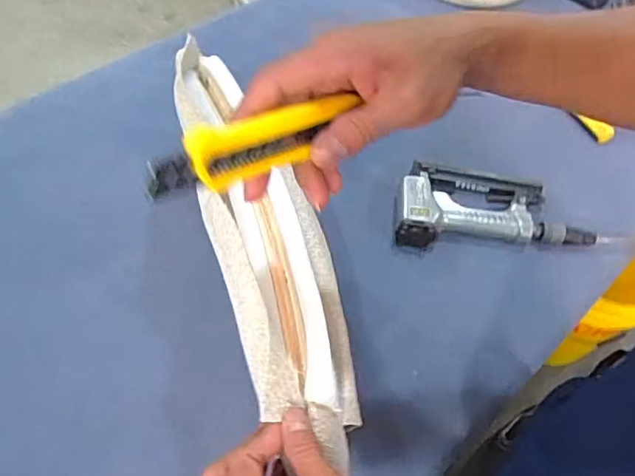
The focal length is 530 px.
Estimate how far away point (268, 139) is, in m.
0.262
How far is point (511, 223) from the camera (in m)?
0.671
